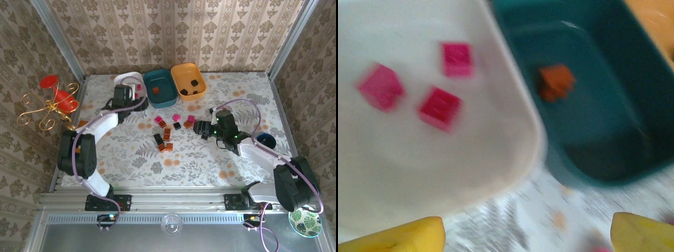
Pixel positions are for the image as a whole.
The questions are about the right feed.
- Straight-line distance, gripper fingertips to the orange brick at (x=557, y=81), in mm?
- Around 183 millimetres, I'd say.
